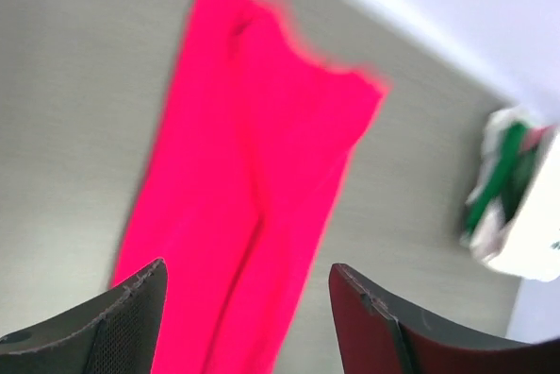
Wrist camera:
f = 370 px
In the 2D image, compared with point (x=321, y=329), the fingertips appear higher.
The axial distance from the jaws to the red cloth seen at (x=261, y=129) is 25.3 centimetres.
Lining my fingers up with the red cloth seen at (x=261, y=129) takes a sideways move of 0.8 centimetres to the right.
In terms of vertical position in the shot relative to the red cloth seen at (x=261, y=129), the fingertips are further down.
